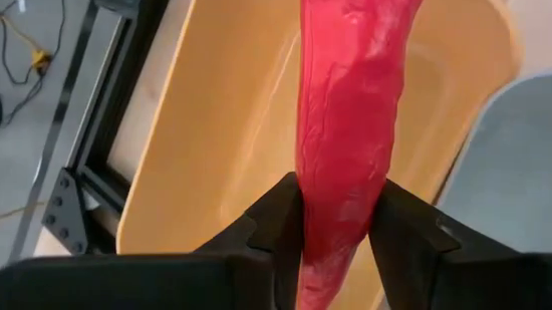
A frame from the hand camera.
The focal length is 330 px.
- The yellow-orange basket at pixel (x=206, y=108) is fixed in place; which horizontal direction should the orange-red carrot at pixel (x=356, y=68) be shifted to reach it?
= left
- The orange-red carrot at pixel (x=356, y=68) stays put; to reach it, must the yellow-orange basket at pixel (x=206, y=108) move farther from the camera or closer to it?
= closer
